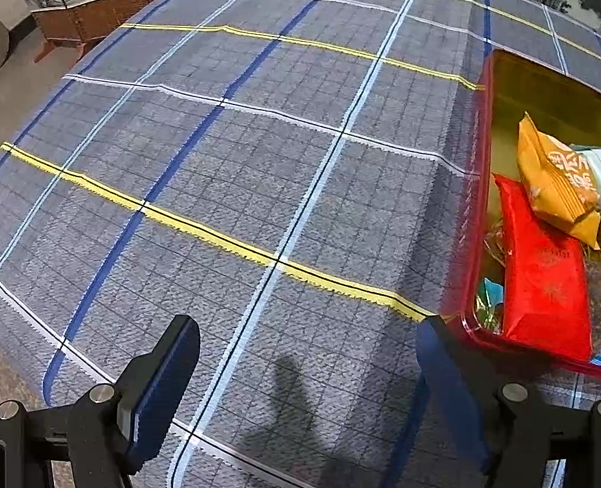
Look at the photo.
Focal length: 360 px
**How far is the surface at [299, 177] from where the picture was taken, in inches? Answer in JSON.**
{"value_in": 9.2}

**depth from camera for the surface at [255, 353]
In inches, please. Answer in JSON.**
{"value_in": 7.2}

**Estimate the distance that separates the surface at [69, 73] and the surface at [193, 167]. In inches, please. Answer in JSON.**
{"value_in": 10.0}

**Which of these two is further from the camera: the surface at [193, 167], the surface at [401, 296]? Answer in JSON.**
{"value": "surface at [193, 167]"}

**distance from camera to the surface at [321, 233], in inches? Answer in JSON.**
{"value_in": 8.4}

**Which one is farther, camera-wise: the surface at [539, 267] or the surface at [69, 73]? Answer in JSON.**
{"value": "surface at [69, 73]"}

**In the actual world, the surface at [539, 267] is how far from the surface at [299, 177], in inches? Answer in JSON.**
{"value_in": 6.2}

